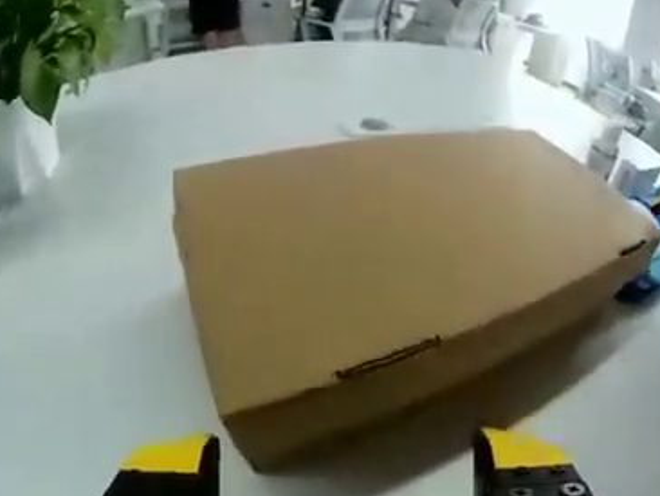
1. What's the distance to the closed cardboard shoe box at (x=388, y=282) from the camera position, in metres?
0.142 metres
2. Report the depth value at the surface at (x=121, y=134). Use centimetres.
46.4 centimetres
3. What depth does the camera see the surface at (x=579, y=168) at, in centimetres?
24.6 centimetres
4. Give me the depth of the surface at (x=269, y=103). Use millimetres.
541 millimetres
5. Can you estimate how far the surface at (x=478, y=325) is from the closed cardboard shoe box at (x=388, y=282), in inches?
1.5 inches
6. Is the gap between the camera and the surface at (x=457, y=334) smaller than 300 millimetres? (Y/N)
Y
